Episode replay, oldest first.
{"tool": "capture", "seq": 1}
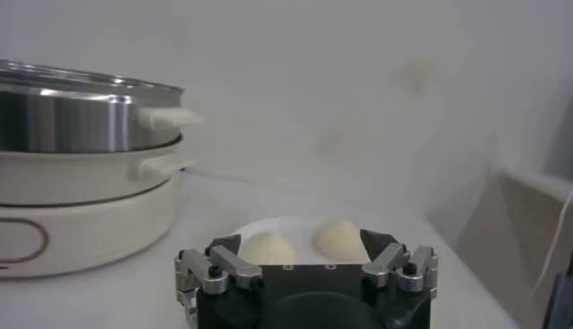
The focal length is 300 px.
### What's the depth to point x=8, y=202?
29 centimeters

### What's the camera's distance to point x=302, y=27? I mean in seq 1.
66 centimeters

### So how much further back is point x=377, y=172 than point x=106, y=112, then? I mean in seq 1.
40 centimeters

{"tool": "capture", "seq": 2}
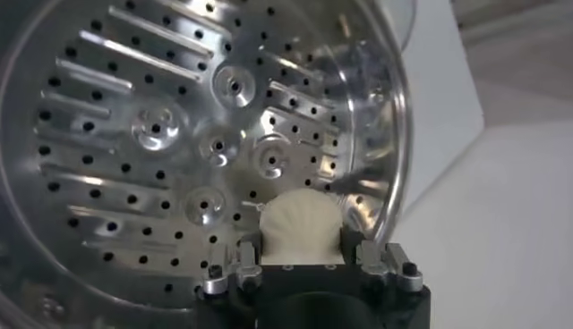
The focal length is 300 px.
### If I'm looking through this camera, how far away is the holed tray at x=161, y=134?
23 centimeters

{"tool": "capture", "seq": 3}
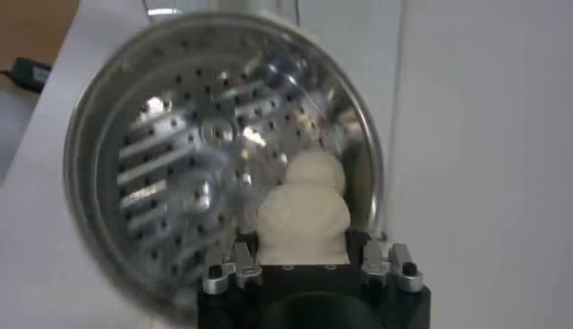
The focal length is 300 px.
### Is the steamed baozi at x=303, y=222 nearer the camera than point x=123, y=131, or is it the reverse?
the steamed baozi at x=303, y=222

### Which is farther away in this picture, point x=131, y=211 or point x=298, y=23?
point x=298, y=23

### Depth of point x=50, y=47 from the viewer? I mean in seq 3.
107 centimeters

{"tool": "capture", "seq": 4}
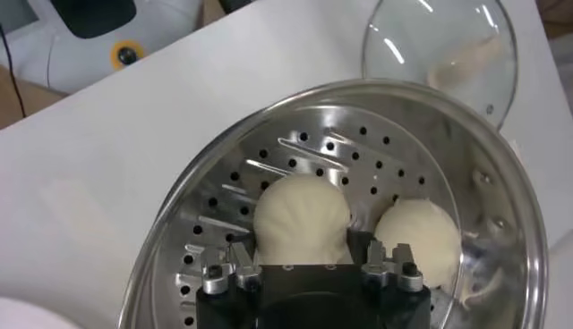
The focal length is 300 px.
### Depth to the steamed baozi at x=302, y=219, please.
22 centimeters

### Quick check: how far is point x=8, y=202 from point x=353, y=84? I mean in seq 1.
62 centimeters

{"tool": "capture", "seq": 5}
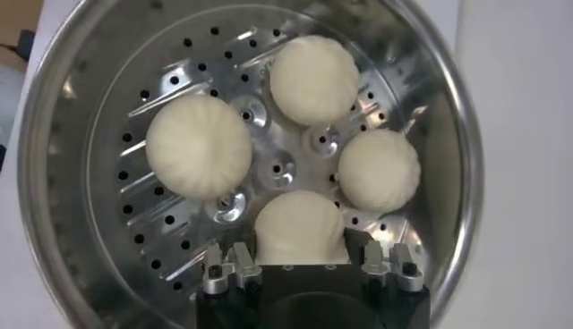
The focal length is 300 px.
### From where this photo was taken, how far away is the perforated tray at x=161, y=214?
22 centimeters

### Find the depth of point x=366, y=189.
24 centimeters

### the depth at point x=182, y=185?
19 centimeters

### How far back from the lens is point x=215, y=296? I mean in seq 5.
14 centimeters

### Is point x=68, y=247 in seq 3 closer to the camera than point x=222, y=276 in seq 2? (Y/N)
N

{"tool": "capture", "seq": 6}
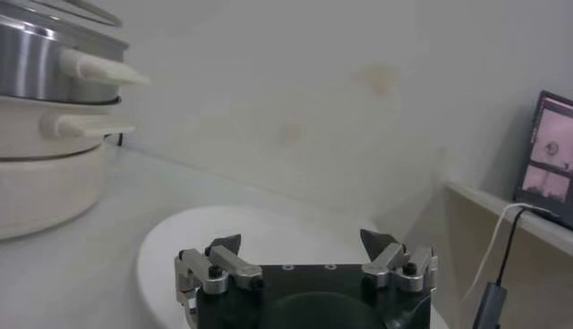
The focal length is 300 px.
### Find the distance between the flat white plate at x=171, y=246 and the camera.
35 centimeters

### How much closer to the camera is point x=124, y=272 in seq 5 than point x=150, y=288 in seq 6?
6 centimeters

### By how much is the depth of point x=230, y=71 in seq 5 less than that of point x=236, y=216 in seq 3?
8 centimeters

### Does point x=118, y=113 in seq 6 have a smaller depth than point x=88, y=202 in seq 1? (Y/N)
N

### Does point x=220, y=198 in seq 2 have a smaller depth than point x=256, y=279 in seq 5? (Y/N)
N

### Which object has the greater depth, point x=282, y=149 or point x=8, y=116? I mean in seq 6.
point x=282, y=149

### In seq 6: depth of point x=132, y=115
66 centimeters

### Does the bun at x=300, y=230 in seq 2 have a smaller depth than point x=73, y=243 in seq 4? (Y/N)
Y

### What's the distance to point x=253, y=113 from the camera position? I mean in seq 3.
36 centimeters

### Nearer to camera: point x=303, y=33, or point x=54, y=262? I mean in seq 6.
point x=54, y=262

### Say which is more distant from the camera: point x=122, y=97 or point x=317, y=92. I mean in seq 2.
point x=317, y=92

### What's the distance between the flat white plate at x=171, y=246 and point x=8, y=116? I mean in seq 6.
20 centimeters

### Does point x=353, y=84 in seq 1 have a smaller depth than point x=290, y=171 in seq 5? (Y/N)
N

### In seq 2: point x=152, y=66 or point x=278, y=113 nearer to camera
point x=152, y=66

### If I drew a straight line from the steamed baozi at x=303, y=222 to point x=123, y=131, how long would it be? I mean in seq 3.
21 centimeters

